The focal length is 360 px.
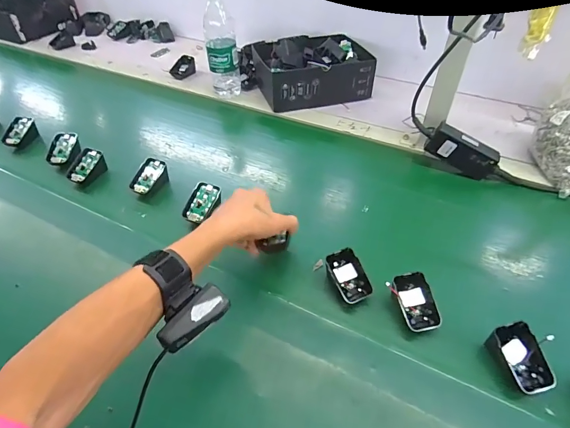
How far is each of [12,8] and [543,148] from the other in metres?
1.49

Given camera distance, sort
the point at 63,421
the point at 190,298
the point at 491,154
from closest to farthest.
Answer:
the point at 63,421, the point at 190,298, the point at 491,154

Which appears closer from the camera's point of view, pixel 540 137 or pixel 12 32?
pixel 540 137

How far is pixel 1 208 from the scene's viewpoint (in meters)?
0.60

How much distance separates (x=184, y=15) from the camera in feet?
3.69

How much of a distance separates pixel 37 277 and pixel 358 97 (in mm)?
712

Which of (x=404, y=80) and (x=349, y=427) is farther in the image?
(x=404, y=80)

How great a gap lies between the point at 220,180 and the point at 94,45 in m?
0.81

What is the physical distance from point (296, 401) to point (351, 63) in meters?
0.67

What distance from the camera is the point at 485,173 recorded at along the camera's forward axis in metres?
0.63

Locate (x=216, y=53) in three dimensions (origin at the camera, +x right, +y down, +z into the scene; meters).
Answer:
(-0.149, -0.346, 0.772)

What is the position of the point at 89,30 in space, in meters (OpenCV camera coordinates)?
(-0.640, -0.599, 1.165)

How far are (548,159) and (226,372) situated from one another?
623 mm

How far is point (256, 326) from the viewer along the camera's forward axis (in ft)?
1.45

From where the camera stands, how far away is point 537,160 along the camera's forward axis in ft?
2.08

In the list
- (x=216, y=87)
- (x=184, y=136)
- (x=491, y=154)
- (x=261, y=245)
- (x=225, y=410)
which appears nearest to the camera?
(x=225, y=410)

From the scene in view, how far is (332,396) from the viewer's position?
1.276 ft

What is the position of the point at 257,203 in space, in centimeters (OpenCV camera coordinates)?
(-3.5, -1.3, 44.6)

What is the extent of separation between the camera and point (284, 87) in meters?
0.76

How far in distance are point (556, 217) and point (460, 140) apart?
1.034 ft

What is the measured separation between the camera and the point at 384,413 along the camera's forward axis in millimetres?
373

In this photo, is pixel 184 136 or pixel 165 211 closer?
pixel 165 211

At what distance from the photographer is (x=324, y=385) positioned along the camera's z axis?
0.40 m
